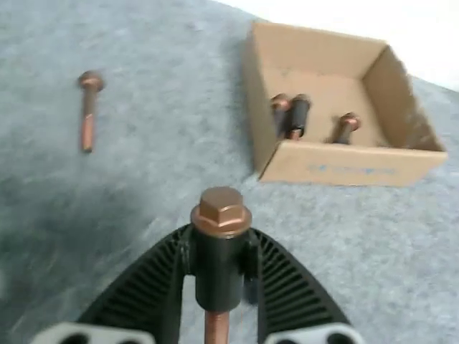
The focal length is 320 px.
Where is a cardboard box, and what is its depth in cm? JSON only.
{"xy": [346, 73], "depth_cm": 38.1}
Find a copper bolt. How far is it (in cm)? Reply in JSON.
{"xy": [91, 82], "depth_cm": 27.6}
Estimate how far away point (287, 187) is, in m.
0.28
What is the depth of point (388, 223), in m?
0.28
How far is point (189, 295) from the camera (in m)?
0.21
